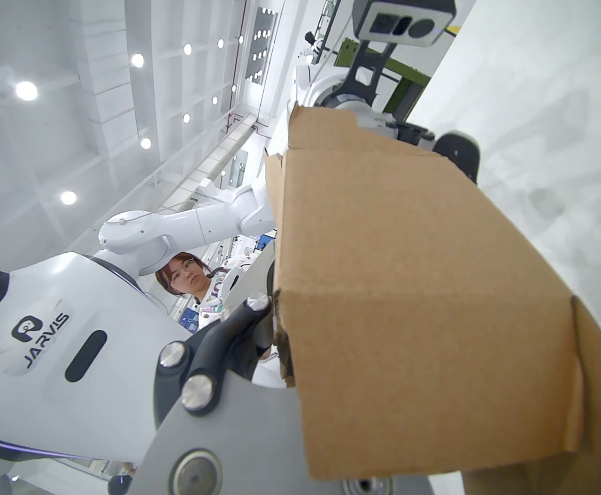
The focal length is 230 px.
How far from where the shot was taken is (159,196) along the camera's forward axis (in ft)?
15.44

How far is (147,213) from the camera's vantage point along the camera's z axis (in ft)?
1.56

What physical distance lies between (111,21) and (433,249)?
16.795ft

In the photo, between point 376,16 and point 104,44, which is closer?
point 376,16

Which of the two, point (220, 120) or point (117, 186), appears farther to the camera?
point (220, 120)

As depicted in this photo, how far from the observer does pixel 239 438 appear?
47mm

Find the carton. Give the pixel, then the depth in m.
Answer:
(404, 291), 0.053 m

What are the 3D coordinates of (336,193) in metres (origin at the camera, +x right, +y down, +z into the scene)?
(0.015, -0.014, 0.084)

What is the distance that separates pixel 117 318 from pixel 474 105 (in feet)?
1.93

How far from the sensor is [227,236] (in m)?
0.54

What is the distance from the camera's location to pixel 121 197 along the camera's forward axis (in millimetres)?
4093

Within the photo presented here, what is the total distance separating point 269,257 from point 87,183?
4.91m

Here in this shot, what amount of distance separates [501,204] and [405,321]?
244 millimetres

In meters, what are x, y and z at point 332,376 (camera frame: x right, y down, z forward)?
(0.007, 0.030, 0.045)

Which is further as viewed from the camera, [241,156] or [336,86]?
[241,156]

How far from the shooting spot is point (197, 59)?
4.50 metres

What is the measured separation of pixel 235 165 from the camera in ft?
19.14

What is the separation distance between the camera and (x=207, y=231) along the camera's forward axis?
1.696 feet
